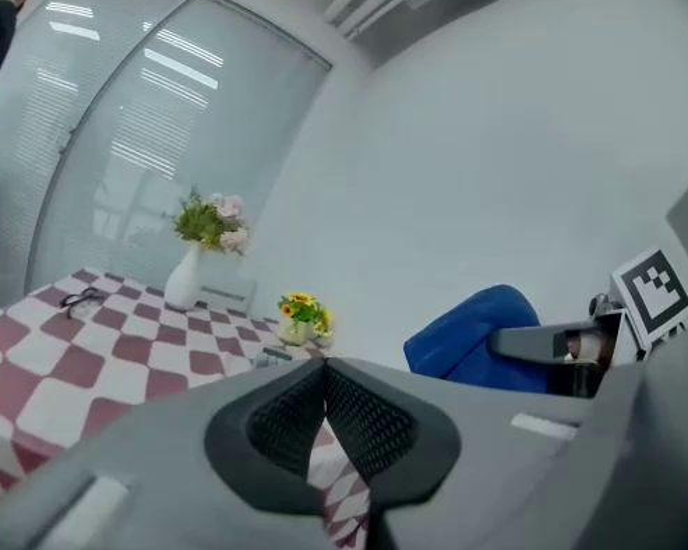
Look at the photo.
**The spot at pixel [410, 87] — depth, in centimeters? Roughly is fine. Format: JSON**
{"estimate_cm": 86}

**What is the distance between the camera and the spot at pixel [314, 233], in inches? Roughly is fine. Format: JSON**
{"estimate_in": 41}

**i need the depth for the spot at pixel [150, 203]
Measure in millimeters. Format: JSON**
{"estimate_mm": 723}

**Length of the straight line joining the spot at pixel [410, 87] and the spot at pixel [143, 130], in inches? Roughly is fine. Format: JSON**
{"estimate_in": 55}

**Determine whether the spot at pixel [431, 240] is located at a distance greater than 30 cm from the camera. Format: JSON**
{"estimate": true}

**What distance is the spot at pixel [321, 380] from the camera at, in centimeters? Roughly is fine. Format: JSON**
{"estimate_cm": 10}

